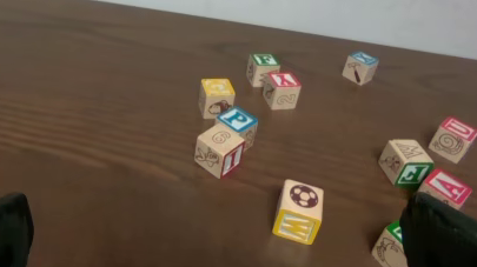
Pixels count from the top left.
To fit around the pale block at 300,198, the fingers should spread 3.1 centimeters.
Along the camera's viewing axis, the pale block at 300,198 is 28.0 centimeters out.
